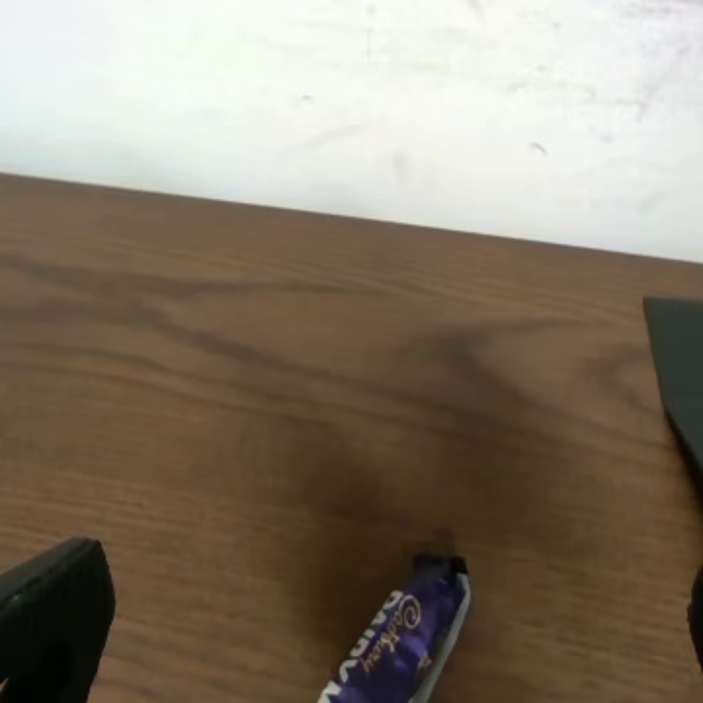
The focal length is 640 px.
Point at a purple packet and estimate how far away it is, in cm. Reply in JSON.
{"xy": [395, 662], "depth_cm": 24.2}
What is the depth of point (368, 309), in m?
0.382
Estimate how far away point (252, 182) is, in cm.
46.0
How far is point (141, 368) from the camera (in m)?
0.352
